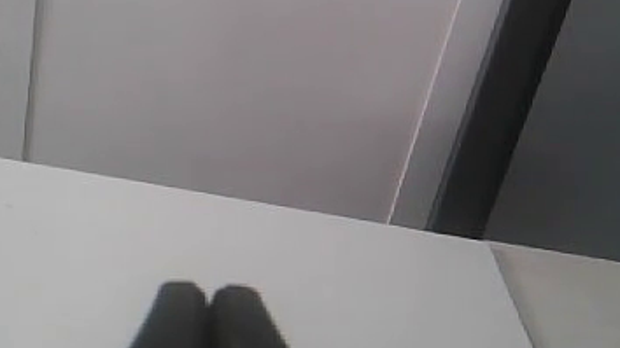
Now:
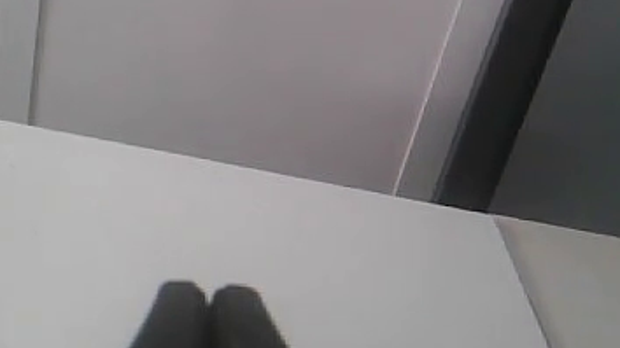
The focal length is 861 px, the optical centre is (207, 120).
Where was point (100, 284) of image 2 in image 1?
[94, 325]
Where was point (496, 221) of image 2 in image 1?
[491, 247]
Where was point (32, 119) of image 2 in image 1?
[26, 154]
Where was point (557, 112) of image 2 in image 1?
[550, 133]
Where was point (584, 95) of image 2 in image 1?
[576, 115]
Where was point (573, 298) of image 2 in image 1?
[570, 324]
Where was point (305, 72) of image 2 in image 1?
[298, 98]
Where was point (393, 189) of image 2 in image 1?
[387, 216]
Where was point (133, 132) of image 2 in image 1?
[128, 160]
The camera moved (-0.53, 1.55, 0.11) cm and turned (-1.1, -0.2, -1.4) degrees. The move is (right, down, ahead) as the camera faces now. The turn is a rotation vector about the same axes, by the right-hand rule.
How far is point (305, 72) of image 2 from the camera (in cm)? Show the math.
Match in image 1: (298, 98)
Lens distortion: small
With the camera's turn undone = (298, 98) rotated by (1.1, 0.2, 1.4) degrees = (302, 84)
Disparity in y = 84 - 72 = 12 px
Pixels from centre = 84 - 120 = -36 px
Depth = (focal length * move down - pixels from centre * move ahead) / disparity = (861 * 1.55 - (-36) * 0.11) / 12 = (1334.55 - (-3.96)) / 12 = 1338.51 / 12 = 111.5 cm
